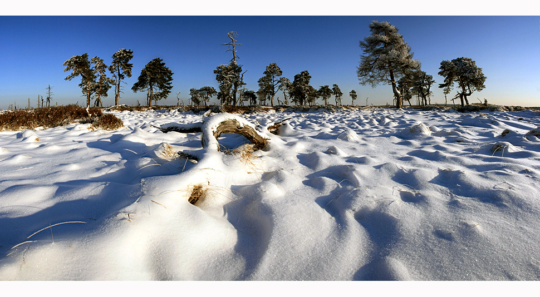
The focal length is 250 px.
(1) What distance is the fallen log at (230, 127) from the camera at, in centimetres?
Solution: 363 cm.
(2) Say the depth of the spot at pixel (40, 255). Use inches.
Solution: 89 in.
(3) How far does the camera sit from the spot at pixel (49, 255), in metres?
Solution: 2.28 m.
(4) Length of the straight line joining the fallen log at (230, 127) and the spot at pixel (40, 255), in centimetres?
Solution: 239 cm.
